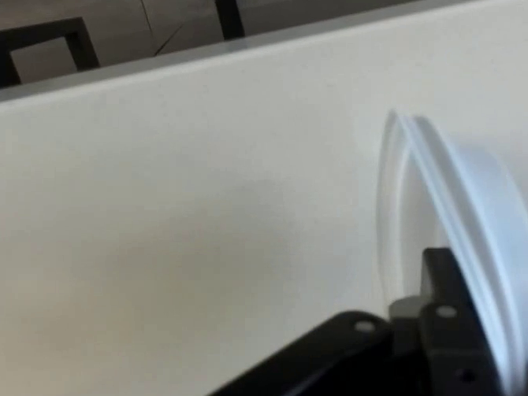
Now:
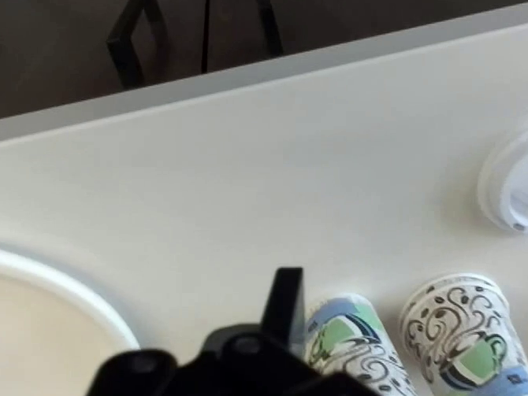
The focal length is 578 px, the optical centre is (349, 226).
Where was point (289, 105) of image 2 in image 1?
[255, 107]
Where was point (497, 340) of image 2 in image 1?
out of view
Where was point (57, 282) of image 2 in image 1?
out of view
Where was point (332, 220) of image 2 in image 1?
hidden
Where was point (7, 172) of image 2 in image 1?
out of view
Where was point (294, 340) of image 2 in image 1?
on the gripper
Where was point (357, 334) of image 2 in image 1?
out of view
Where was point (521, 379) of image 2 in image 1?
out of view
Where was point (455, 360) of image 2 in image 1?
out of view
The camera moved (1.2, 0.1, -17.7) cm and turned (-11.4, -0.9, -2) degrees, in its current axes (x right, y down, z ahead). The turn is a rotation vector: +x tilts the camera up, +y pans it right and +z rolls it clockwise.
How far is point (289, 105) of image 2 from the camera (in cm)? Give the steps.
Same point in image 1: (255, 107)
Lens distortion: small
Corrected for the turn = (255, 107) rotated by (11.4, 0.9, 2) degrees = (265, -23)
Disparity in y = -23 - 105 = -128 px
Pixels from centre = -23 - 226 = -249 px
Depth = (focal length * move down - pixels from centre * move ahead) / disparity = (578 * 0.1 - (-249) * (-17.7)) / (-128) = (57.8 - 4407.3) / (-128) = -4349.5 / (-128) = 34.0 cm
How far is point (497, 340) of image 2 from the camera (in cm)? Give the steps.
Same point in image 1: out of view, so can't triangulate
Depth ≈ 39.7 cm
